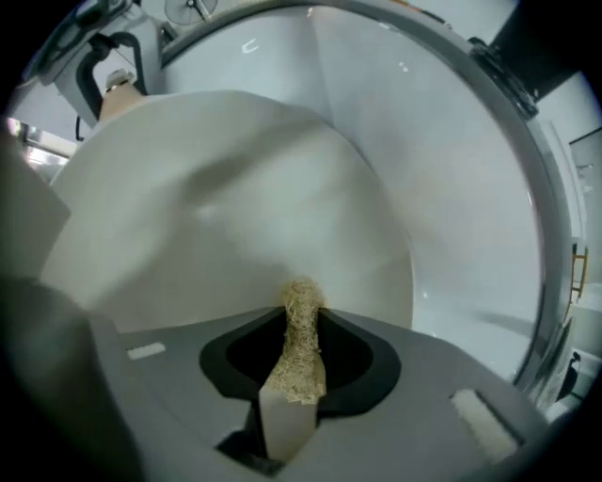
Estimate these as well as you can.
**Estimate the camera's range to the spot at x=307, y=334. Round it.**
Estimated at 8cm.

